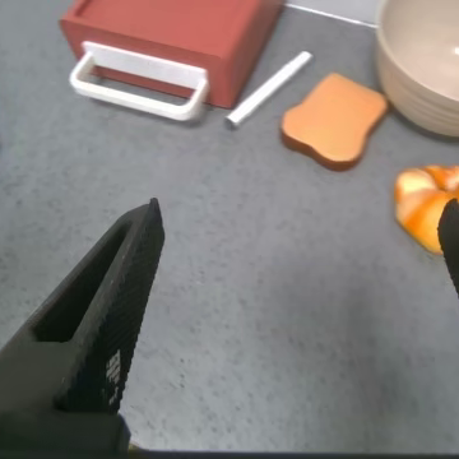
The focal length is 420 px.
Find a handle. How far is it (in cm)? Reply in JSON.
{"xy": [185, 75], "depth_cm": 44.8}
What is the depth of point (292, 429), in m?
0.34
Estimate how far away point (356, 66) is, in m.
0.52
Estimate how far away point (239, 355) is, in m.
0.36
